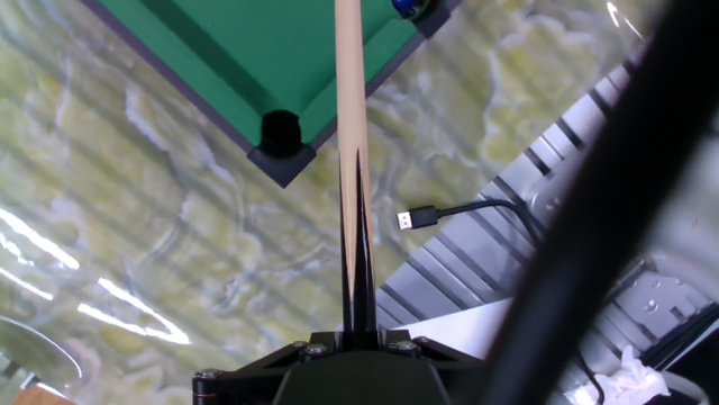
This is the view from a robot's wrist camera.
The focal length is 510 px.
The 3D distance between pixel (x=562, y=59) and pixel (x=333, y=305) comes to 13 inches.
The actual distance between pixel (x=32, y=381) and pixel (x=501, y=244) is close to 19 inches.
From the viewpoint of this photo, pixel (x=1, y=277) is 19 inches away.
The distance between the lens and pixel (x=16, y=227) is 18 inches.
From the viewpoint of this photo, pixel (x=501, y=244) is 21 inches away.
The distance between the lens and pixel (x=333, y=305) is 21 inches.
